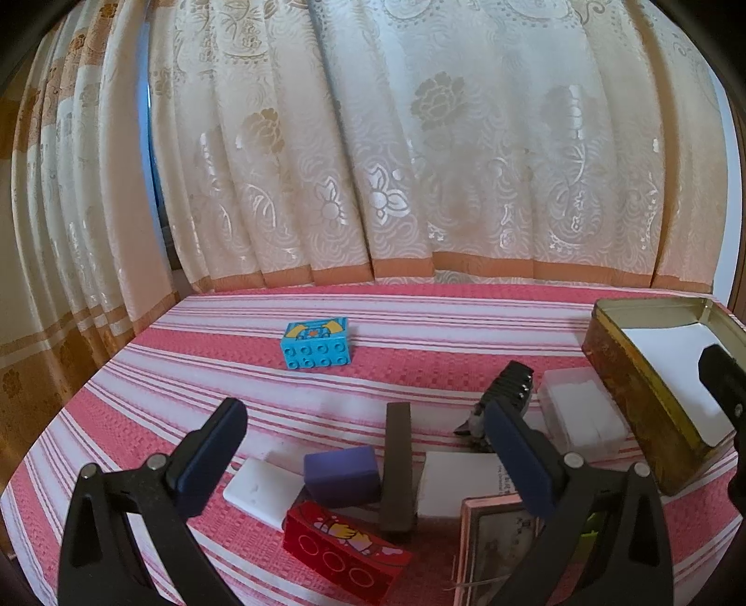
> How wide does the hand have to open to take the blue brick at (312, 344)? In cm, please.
Around 6.5 cm across.
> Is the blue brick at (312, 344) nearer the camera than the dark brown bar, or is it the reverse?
The dark brown bar is closer to the camera.
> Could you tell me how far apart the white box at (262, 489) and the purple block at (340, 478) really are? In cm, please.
About 5.2 cm, straight-line.
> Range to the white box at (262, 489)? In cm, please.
It's 13.9 cm away.
